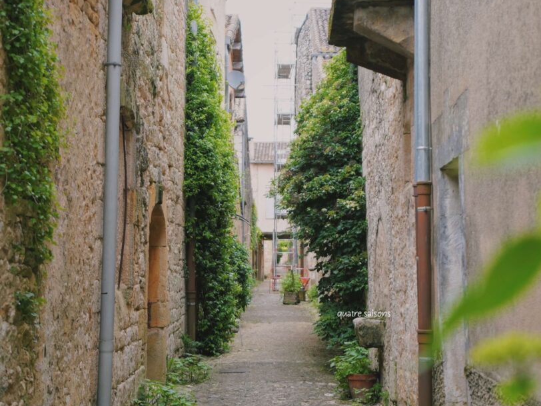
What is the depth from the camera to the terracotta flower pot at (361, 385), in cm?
841.4
